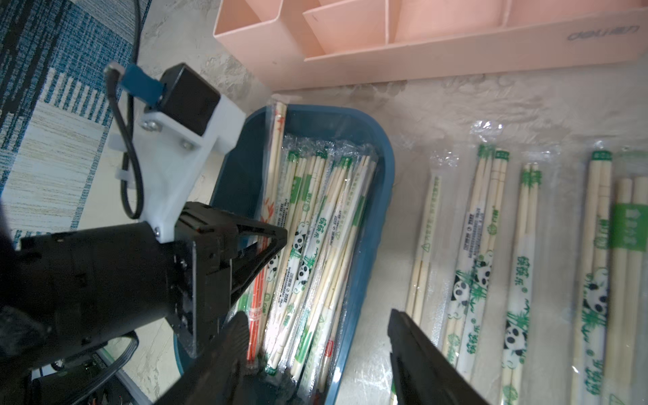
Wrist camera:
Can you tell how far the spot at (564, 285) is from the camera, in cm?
15.3 centimetres.
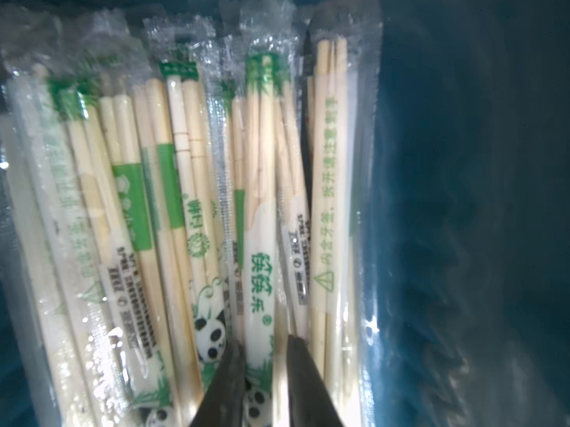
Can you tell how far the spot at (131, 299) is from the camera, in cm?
7.7 centimetres.
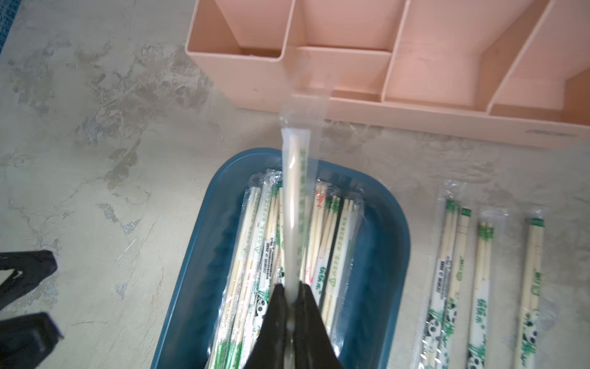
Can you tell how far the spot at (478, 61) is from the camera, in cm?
18.7 centimetres.
